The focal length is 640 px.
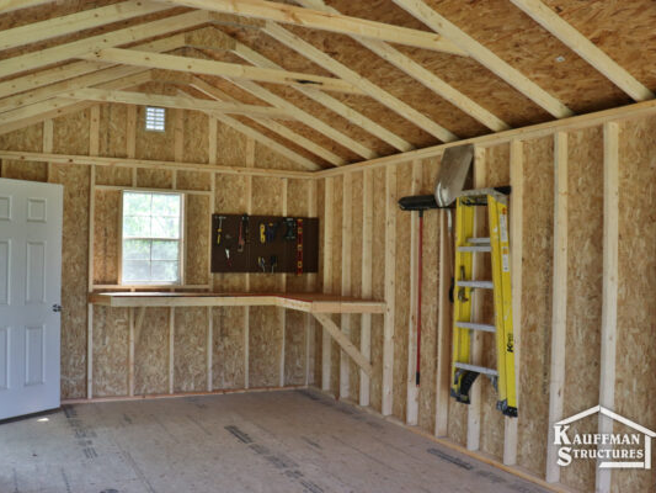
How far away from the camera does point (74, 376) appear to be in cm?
722

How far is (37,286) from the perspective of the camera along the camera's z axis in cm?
658

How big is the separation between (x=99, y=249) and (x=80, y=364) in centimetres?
133

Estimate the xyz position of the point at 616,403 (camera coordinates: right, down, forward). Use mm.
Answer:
(1949, 1062, 4338)

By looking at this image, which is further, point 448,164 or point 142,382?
point 142,382

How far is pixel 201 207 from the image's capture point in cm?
780

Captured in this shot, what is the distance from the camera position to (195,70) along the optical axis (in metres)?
5.17

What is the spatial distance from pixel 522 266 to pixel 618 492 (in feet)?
5.66

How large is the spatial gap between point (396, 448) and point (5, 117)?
4.97 metres

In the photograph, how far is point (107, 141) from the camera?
7400 millimetres

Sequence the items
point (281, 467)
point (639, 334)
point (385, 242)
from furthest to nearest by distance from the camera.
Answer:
point (385, 242), point (281, 467), point (639, 334)

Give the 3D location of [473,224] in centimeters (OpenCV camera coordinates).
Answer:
(124, -18, 545)

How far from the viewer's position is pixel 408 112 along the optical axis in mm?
5708

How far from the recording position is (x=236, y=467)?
5039mm

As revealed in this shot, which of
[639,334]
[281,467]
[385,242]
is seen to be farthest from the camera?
[385,242]

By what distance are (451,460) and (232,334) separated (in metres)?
3.51

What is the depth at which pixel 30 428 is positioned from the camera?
6090mm

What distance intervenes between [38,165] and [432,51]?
4664 millimetres

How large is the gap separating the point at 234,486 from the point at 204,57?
437cm

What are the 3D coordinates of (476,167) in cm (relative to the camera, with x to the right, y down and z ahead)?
(129, -69, 553)

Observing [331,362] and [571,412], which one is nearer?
[571,412]

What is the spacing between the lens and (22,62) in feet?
15.9

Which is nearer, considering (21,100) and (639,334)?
(639,334)
